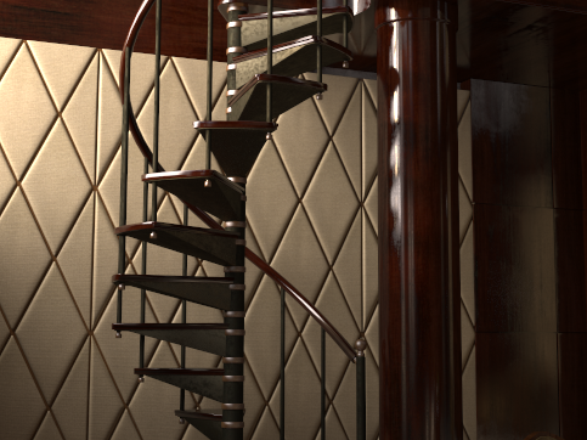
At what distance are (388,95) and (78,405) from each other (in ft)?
5.66

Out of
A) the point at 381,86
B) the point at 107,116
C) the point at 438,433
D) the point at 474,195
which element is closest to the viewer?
the point at 438,433

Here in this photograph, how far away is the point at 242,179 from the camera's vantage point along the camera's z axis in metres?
4.05

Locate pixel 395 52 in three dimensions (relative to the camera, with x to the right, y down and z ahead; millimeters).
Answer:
(385, -630, 4035)

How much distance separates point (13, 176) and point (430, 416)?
1.88 metres

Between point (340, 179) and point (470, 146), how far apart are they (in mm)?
719

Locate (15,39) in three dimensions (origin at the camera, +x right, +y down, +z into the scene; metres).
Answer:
(-1.12, -0.73, 4.38)

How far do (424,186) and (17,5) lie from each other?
1.88 m

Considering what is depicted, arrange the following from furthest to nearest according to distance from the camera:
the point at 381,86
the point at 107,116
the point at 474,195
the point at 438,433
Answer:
the point at 474,195, the point at 107,116, the point at 381,86, the point at 438,433

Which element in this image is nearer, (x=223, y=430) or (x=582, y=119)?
(x=223, y=430)

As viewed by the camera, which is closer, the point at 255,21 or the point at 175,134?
the point at 255,21

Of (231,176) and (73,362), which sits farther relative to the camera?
(73,362)

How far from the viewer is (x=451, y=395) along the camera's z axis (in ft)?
12.7

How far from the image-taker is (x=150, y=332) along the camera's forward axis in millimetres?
4010

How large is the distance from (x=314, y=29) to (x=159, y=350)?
1.45 metres

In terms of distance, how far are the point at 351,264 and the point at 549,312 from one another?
1.07 m

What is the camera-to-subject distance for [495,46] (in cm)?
464

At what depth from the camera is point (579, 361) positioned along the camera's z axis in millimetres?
5222

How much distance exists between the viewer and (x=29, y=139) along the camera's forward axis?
4351 millimetres

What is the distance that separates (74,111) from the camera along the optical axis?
4.44 metres

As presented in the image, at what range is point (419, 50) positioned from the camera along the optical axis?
13.1 ft

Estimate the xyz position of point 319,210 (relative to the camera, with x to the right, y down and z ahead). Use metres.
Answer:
(0.11, -0.04, 4.80)

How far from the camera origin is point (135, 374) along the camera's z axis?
174 inches
